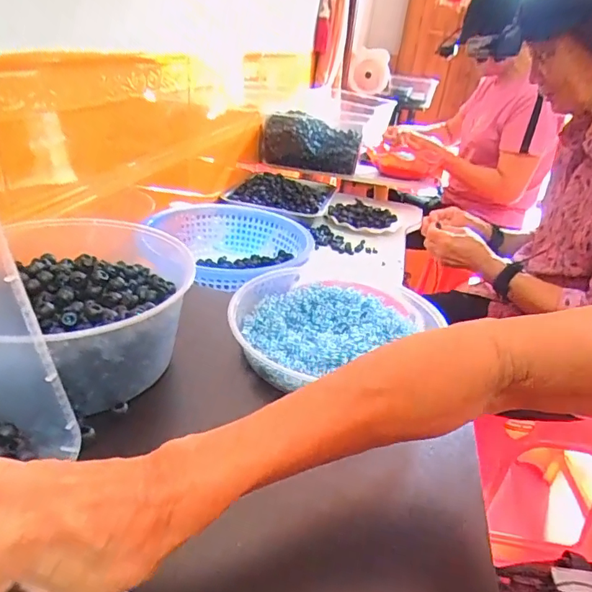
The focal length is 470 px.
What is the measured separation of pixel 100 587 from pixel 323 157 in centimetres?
120.0

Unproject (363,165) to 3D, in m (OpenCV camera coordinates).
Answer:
(0.206, -0.397, 1.419)

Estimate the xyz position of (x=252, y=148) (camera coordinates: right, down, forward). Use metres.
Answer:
(-0.121, -0.414, 1.311)

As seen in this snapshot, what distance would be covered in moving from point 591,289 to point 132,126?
97.9 cm

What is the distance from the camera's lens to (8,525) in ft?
0.666

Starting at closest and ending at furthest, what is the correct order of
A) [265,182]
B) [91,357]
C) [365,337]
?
[91,357] < [365,337] < [265,182]

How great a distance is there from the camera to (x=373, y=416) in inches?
10.78

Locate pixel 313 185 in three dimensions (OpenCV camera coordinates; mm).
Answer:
(48, -309, 1301)

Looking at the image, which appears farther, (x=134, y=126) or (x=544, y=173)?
(x=544, y=173)

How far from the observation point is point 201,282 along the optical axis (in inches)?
25.41

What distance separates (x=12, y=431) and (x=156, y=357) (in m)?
0.117

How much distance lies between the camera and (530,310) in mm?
808

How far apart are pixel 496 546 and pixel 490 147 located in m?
1.097

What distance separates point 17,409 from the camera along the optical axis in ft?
1.097

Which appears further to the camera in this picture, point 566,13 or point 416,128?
point 416,128

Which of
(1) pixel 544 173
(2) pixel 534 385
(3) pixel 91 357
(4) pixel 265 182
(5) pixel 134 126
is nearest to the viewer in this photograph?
(2) pixel 534 385

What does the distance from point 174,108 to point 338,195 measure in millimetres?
446

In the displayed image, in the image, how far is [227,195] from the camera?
110.8 centimetres

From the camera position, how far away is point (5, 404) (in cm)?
33.4

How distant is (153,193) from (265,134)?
44.9 centimetres

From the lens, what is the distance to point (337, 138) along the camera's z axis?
4.209ft

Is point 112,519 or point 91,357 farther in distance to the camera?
point 91,357

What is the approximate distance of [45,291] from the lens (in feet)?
1.453
